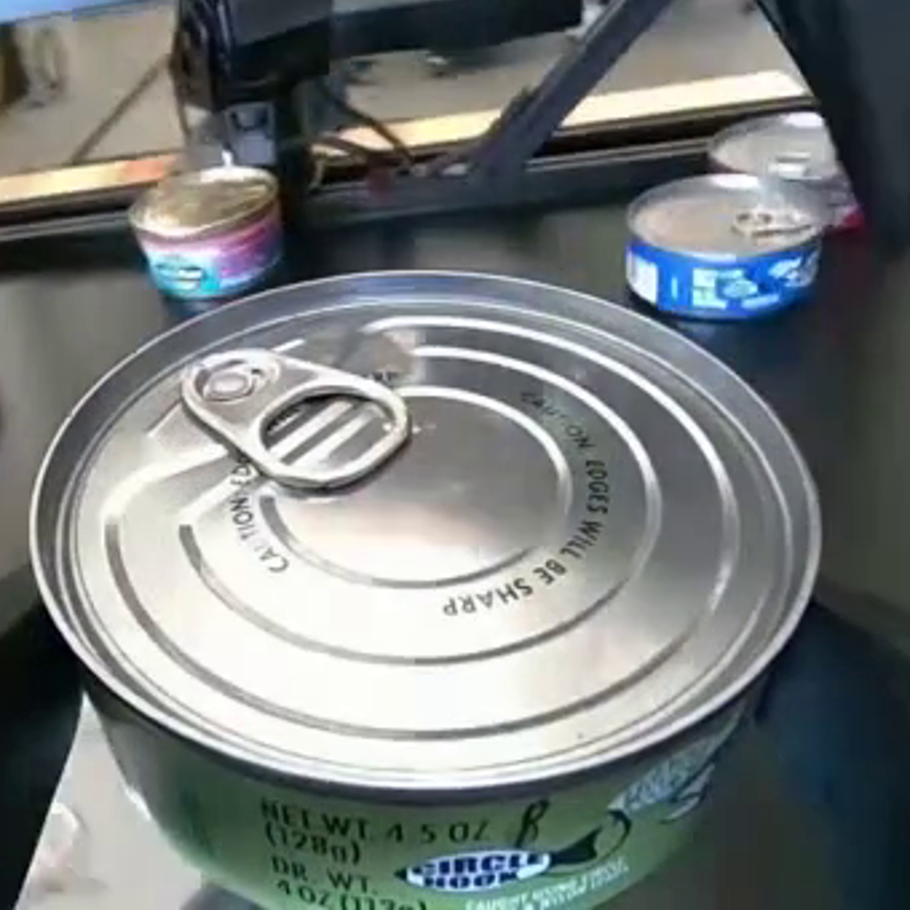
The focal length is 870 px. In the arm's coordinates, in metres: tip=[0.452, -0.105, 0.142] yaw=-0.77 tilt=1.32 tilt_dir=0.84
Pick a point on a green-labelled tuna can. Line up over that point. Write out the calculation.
Green-labelled tuna can: pixel (426, 504)
Spot straight below the gripper: (417, 588)
Gap right in the image: about 0.001 m
Gap up in the image: about -0.004 m
Image right, in the arm's axes = (cos(yaw), sin(yaw)) = (cos(-0.77), sin(-0.77)) = (0.718, -0.696)
Image up, in the arm's axes = (-sin(yaw), cos(yaw)) = (0.696, 0.718)
Move = gap right * image right + gap up * image up = 0.001 * (0.718, -0.696) + (-0.004) * (0.696, 0.718) = (-0.002, -0.004) m
Goal = tip + move = (0.452, -0.105) + (-0.002, -0.004) = (0.450, -0.109) m
Length of the move = sqrt((-0.002)^2 + (-0.004)^2) = 0.004 m
Lined up before the move (within 0.02 m)? 0.004 < 0.02, so yes
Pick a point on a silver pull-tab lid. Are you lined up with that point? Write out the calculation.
Silver pull-tab lid: pixel (242, 386)
Spot straight below the gripper: (417, 588)
Gap right in the image: about -0.020 m
Gap up in the image: about 0.017 m
Image right, in the arm's axes = (cos(yaw), sin(yaw)) = (cos(-0.77), sin(-0.77)) = (0.718, -0.696)
Image up, in the arm's axes = (-sin(yaw), cos(yaw)) = (0.696, 0.718)
Move = gap right * image right + gap up * image up = -0.020 * (0.718, -0.696) + 0.017 * (0.696, 0.718) = (-0.003, 0.026) m
Goal = tip + move = (0.452, -0.105) + (-0.003, 0.026) = (0.449, -0.079) m
Length of the move = sqrt((-0.003)^2 + 0.026^2) = 0.026 m
Lined up (within 0.02 m)? 0.026 >= 0.02, so no
